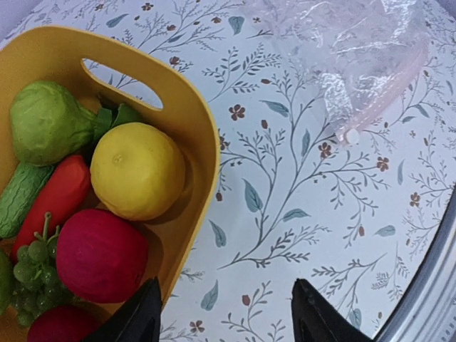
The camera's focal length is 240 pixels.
With the camera's leftward direction counted as positive, is the sideways correction the gripper needs to line up with the magenta-red fruit at column 102, row 252 positive or negative?

positive

Because of the yellow tub at column 50, row 53, which side of the frame is the safe lane, left or right?

right

